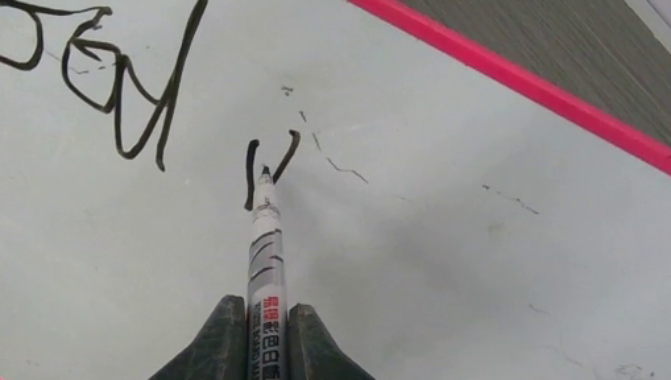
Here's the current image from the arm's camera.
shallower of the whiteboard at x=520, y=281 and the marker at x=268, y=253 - the marker
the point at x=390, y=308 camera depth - 214 millimeters
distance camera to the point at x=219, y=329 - 117 millimeters
